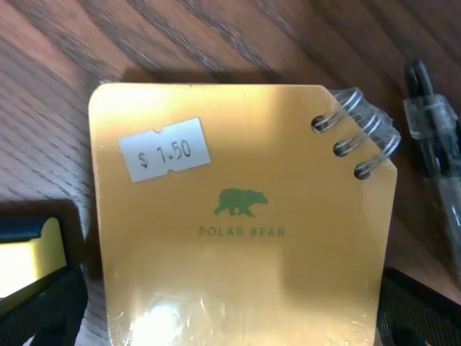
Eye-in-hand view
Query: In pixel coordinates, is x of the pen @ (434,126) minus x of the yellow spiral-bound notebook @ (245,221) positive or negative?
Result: Positive
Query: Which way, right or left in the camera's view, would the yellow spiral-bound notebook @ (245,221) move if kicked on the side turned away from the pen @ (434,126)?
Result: Right
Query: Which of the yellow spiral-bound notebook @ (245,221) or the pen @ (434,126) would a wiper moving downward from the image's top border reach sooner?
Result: The pen
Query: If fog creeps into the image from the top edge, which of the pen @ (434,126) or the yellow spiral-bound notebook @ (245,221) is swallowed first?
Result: The pen
